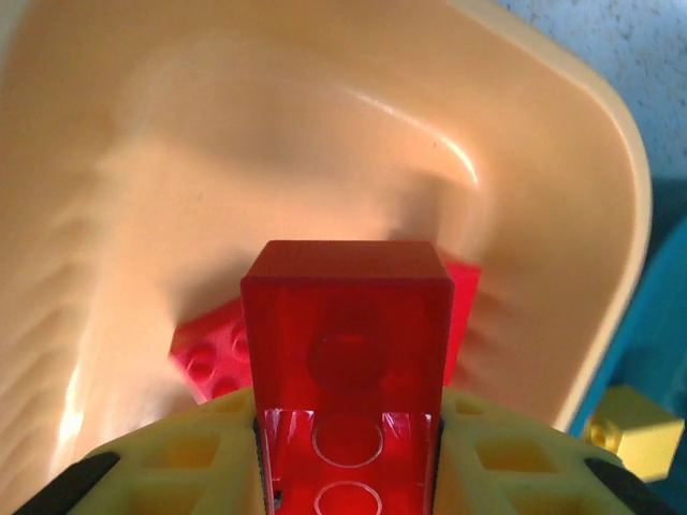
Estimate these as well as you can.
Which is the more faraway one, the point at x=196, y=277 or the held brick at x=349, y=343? The point at x=196, y=277
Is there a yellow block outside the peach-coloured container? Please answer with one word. Yes
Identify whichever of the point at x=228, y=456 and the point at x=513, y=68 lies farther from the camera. The point at x=513, y=68
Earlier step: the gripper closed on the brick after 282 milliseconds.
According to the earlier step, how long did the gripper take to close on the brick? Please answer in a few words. 282 milliseconds
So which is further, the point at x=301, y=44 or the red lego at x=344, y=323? The point at x=301, y=44
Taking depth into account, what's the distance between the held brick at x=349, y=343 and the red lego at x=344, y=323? 0.004m
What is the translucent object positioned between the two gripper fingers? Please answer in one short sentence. It is a toy building brick.
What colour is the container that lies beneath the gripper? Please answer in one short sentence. The container is a pale orange or peach colour.
